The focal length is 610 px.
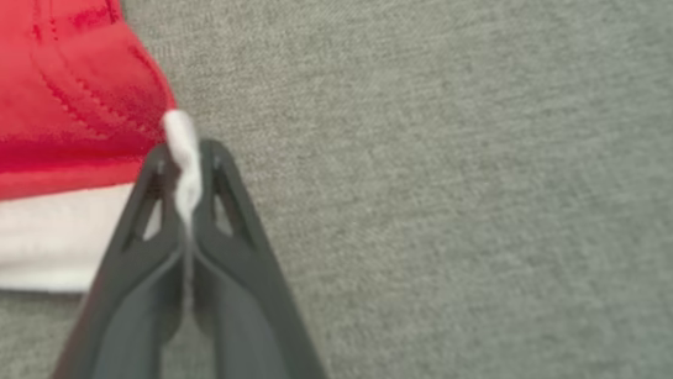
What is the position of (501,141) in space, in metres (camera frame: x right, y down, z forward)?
(0.030, -0.009, 0.126)

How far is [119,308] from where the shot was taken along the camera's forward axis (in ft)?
0.23

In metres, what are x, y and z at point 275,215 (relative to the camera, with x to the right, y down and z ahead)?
(-0.011, 0.005, 0.115)

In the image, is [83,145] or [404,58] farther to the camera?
[404,58]

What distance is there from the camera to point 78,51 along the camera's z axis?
0.372 feet

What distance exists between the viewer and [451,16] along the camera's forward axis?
0.460 ft

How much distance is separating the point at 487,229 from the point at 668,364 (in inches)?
1.22

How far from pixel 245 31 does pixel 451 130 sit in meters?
0.05

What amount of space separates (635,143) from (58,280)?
107mm

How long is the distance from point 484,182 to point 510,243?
12mm

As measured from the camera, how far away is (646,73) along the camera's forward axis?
0.13 m

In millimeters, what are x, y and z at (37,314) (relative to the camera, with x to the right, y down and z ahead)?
(-52, 23, 103)

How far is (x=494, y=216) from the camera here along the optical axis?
4.67 inches

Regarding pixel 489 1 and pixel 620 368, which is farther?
pixel 489 1

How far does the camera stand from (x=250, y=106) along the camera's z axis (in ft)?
0.41

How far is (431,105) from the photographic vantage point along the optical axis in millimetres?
129

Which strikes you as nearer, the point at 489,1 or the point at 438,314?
the point at 438,314

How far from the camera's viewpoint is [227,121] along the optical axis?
0.407 ft

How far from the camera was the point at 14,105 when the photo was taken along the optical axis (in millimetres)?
111

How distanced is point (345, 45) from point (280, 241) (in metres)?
0.05

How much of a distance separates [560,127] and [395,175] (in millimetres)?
32
